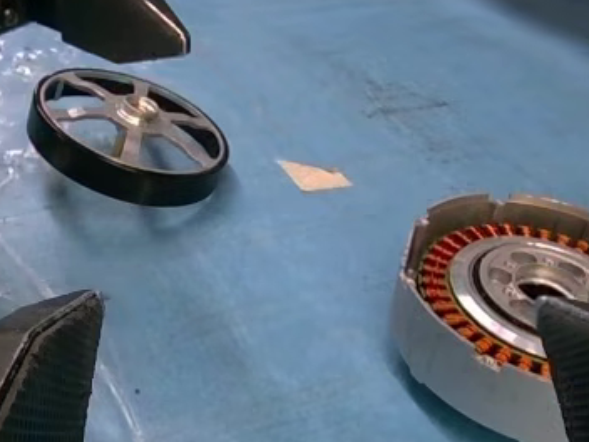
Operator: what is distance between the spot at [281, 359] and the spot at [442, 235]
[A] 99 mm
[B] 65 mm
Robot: [B] 65 mm
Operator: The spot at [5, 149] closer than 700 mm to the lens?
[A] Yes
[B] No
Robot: [A] Yes
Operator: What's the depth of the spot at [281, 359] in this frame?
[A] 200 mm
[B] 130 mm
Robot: [A] 200 mm
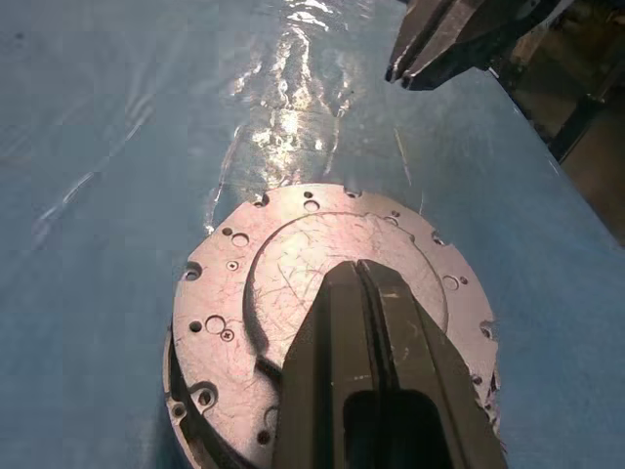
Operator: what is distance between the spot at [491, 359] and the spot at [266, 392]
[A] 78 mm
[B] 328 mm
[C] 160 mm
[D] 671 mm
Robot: [A] 78 mm
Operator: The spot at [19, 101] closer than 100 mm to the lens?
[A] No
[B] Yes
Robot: [A] No
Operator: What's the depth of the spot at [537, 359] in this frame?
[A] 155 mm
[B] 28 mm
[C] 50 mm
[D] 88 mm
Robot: [A] 155 mm
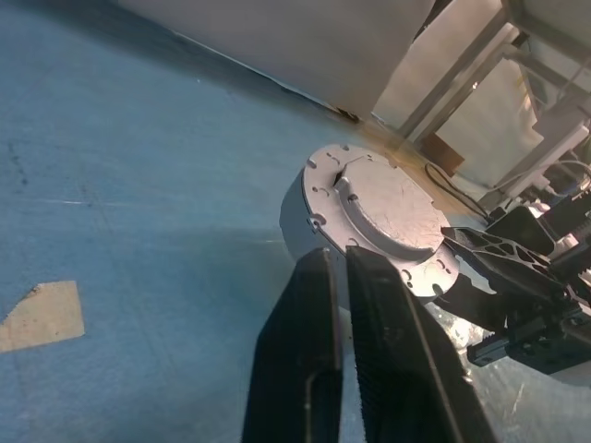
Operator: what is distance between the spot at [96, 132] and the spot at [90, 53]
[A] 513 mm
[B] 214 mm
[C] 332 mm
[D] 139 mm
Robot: [D] 139 mm
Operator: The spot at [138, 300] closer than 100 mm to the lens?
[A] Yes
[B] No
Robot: [B] No
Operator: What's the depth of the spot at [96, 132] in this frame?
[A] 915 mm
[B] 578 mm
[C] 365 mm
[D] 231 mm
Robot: [D] 231 mm
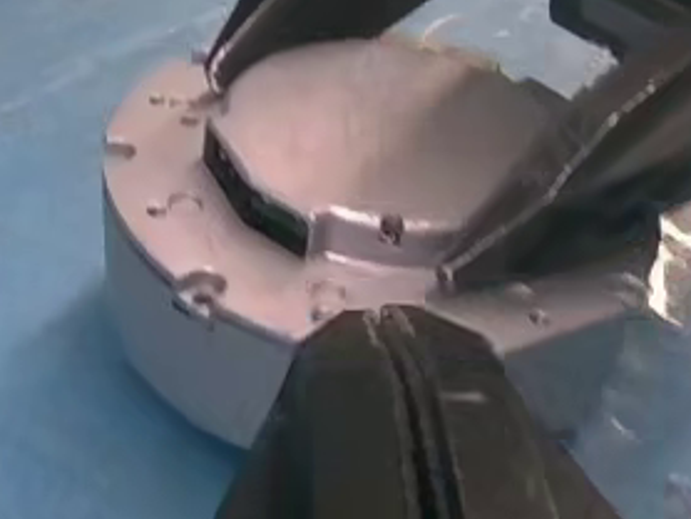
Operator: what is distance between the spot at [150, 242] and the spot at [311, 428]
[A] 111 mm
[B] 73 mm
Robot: [B] 73 mm
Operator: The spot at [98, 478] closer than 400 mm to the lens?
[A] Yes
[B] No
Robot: [A] Yes
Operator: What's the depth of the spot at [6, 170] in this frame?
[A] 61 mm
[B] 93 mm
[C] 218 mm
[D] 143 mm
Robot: [C] 218 mm
